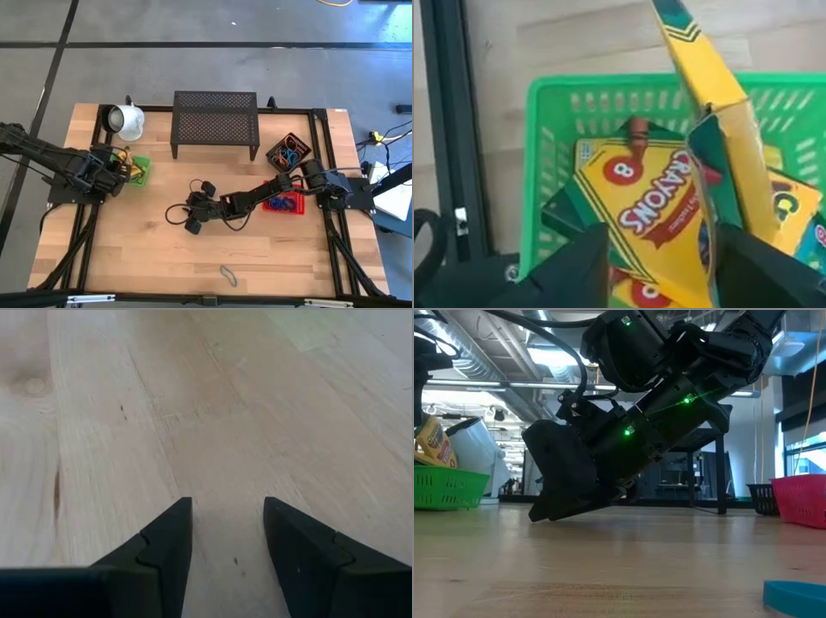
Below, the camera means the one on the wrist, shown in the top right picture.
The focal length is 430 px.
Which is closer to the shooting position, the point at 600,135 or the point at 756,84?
the point at 756,84

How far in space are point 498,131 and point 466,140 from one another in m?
0.02

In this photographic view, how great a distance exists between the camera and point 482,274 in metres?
0.22

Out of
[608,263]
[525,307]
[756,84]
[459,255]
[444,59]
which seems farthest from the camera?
[444,59]

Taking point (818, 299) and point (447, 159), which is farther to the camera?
point (447, 159)

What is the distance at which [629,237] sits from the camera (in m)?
0.18

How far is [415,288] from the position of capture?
21.4cm

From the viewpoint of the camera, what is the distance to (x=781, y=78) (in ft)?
0.67

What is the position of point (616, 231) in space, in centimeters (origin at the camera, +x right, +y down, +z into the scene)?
(-0.2, 3.3, 18.1)

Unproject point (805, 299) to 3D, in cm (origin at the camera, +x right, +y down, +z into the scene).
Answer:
(2.9, 2.3, 6.6)

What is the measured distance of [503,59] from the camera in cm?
25.9

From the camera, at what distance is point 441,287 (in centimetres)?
22.0

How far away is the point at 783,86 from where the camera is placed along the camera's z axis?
20.5cm

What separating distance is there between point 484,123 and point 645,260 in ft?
0.44

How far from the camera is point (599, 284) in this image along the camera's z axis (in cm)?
8.3

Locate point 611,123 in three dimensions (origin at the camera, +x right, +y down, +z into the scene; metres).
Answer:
(-0.004, -0.016, 0.230)

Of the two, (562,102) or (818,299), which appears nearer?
(818,299)

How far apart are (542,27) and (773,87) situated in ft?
0.46

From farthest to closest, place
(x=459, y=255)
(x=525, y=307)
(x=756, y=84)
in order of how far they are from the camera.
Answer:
(x=459, y=255) → (x=756, y=84) → (x=525, y=307)

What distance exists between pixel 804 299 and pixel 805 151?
18.1cm

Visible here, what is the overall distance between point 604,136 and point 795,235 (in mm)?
112

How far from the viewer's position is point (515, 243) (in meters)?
0.24
